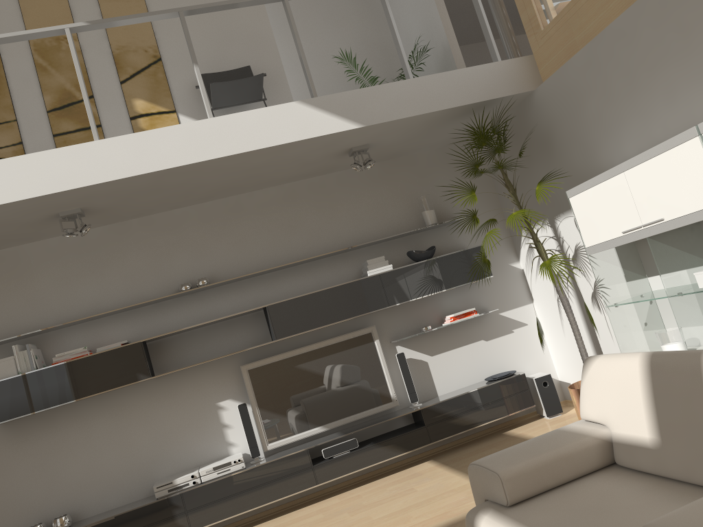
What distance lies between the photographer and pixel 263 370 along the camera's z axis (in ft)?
16.8

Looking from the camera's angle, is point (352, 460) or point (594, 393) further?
point (352, 460)

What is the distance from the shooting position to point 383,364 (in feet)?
17.6

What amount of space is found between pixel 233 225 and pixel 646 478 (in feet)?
12.9

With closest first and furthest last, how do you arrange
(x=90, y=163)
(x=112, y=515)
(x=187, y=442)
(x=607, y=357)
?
(x=607, y=357) < (x=90, y=163) < (x=112, y=515) < (x=187, y=442)

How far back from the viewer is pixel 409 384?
5.34 m

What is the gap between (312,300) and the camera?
510 cm

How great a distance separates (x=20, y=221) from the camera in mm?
4400

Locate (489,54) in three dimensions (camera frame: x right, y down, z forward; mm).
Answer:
(2413, -3664, 10672)

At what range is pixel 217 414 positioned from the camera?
5.08 metres

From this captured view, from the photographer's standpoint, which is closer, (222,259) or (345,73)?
(222,259)

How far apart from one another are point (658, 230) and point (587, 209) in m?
0.62

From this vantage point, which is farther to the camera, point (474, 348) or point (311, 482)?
point (474, 348)

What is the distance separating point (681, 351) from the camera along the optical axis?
2214mm

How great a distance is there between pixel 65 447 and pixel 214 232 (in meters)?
2.08

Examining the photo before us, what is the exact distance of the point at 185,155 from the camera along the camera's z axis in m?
4.28

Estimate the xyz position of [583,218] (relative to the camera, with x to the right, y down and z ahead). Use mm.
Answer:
(1593, -309, 4185)

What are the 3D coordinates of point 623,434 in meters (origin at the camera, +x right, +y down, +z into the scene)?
(1.07, 0.68, 2.40)

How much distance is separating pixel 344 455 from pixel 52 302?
2681 mm

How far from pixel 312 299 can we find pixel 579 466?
2.98 m

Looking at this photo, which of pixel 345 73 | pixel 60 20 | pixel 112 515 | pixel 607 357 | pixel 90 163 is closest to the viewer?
pixel 607 357

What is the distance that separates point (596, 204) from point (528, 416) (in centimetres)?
244

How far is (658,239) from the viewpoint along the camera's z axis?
145 inches
